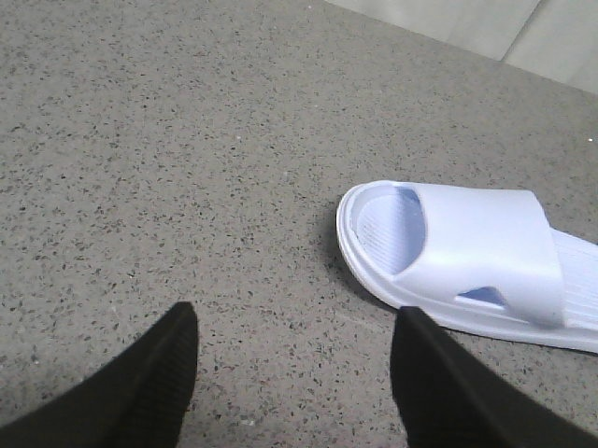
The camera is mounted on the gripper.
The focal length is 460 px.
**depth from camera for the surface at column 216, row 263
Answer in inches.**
10.3 inches

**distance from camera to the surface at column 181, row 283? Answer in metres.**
0.246 metres

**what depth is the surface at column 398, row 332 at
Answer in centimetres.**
10.8 centimetres

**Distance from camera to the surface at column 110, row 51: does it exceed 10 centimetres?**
Yes

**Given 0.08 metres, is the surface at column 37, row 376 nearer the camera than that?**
No

